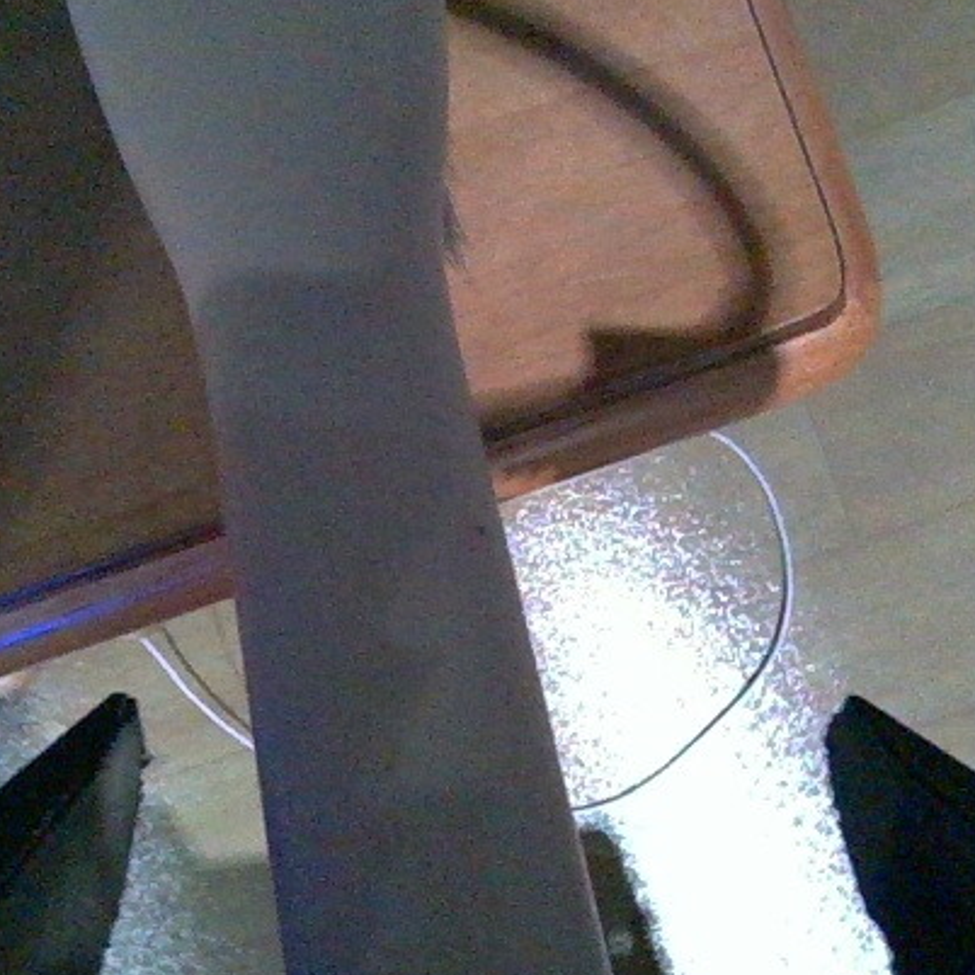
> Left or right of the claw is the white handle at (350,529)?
Left.
